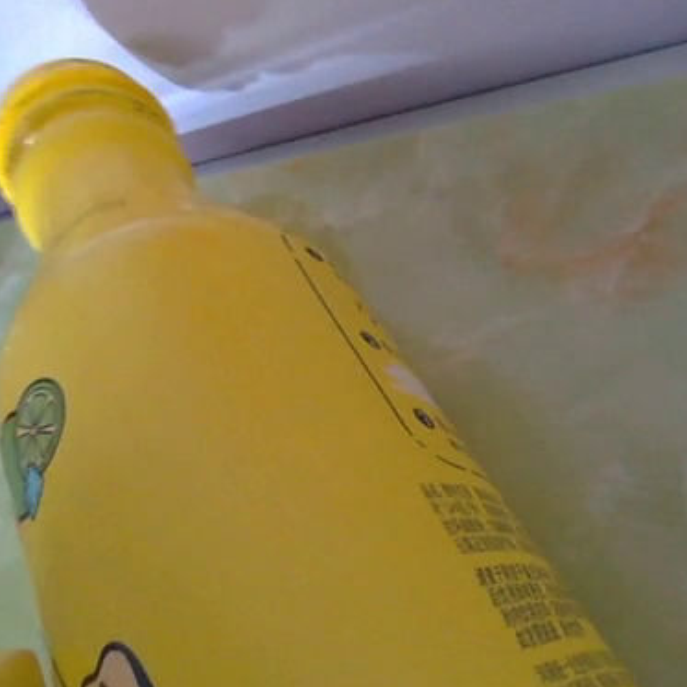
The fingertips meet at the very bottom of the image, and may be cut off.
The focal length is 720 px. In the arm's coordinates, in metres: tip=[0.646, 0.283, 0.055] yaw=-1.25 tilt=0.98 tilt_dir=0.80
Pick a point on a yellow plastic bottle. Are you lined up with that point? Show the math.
Yellow plastic bottle: pixel (314, 632)
Where the gripper would land, going straight down: (387, 676)
Error right in the image ≈ 0.007 m (measured parallel to the ground, though from here the point appears left of the landing spot)
Error up in the image ≈ 0.004 m
Image right, in the arm's axes = (cos(yaw), sin(yaw)) = (cos(-1.25), sin(-1.25)) = (0.315, -0.949)
Image up, in the arm's axes = (-sin(yaw), cos(yaw)) = (0.949, 0.315)
Move = error right · image right + error up · image up = 0.007 · (0.315, -0.949) + 0.004 · (0.949, 0.315) = (0.006, -0.005) m
New position = tip + move = (0.646, 0.283) + (0.006, -0.005) = (0.652, 0.278) m
Distance to move = √(0.006² + (-0.005)²) = 0.008 m
Lined up (within 0.02 m)? 0.008 < 0.02, so yes
